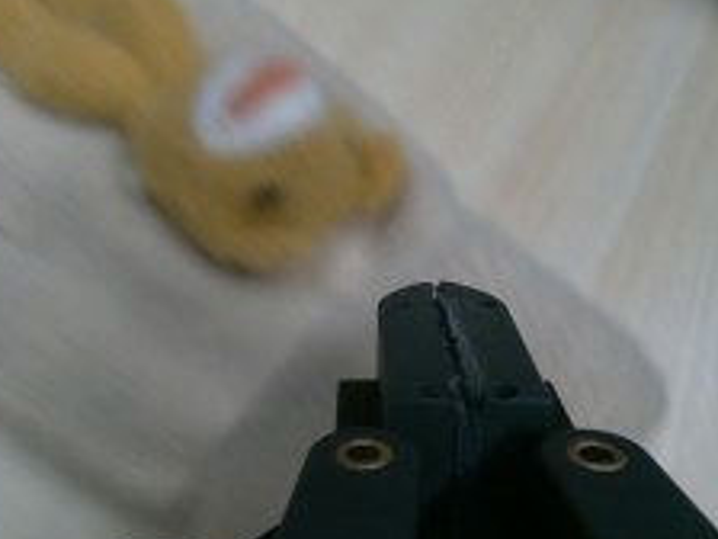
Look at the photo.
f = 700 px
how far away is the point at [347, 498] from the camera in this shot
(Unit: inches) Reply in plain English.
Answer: The point at [347, 498] is at a depth of 2.5 inches.
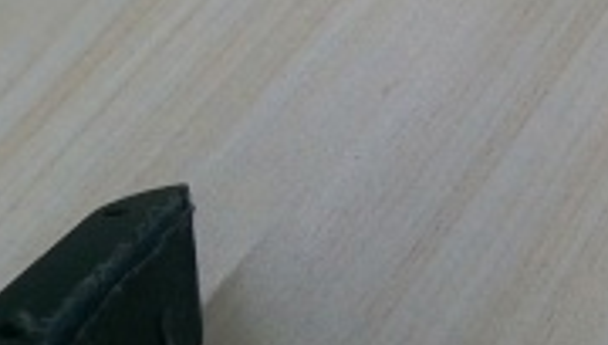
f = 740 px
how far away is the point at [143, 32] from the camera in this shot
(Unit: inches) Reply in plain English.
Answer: The point at [143, 32] is at a depth of 5.3 inches.
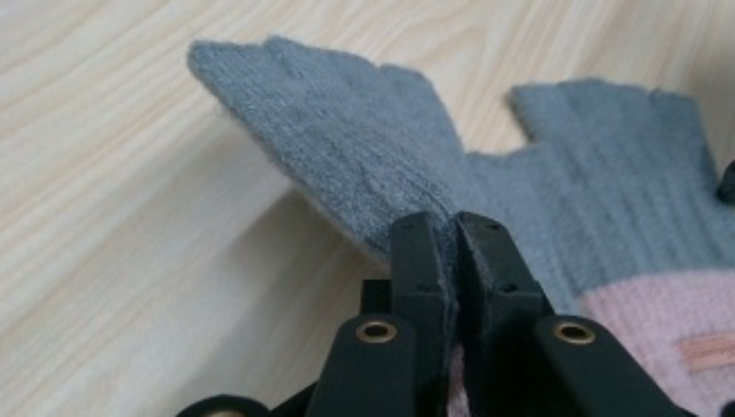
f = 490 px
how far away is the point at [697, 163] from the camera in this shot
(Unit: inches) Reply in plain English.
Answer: The point at [697, 163] is at a depth of 8.2 inches.
